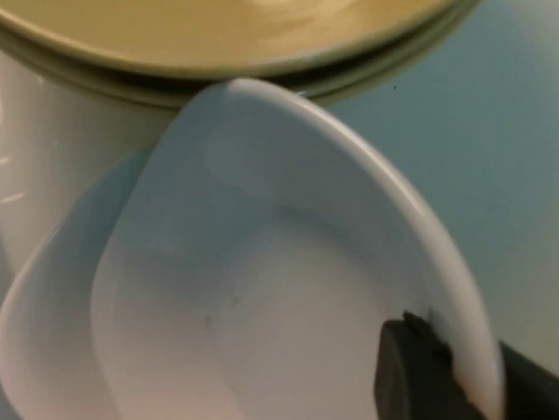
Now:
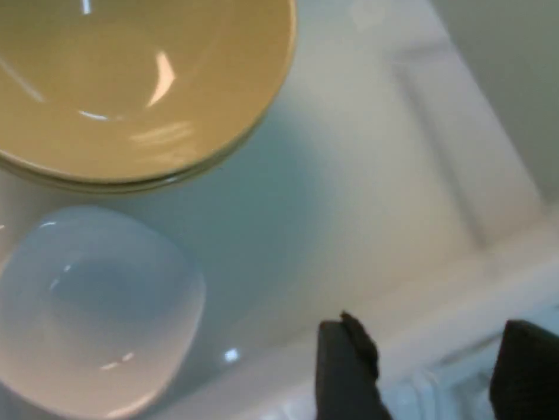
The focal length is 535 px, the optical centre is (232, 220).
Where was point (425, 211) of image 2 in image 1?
out of view
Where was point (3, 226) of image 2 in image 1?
[59, 186]
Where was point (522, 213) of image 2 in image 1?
out of view
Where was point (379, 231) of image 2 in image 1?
out of view
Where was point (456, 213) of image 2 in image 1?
out of view
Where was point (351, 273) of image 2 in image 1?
out of view
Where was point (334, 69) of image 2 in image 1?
out of view
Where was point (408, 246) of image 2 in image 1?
out of view
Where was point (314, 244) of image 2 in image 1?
out of view
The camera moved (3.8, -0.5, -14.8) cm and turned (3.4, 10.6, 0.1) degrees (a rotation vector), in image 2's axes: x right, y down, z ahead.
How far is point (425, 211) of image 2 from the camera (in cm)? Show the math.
Match in image 1: out of view, so can't triangulate
Estimated depth: about 40.8 cm
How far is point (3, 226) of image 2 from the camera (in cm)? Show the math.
Match in image 1: (59, 186)
Lens distortion: small
Without the rotation = (59, 186) rotated by (-3.4, -10.6, -0.1) degrees = (-58, 217)
Shift in x = -58 - 3 = -61 px
Pixels from centre = -58 - 232 = -290 px
Depth = (focal length * move right - pixels from centre * move ahead) / shift = (535 * 3.8 - (-290) * (-14.8)) / (-61) = (2033 - 4292) / (-61) = -2259 / (-61) = 37.0 cm
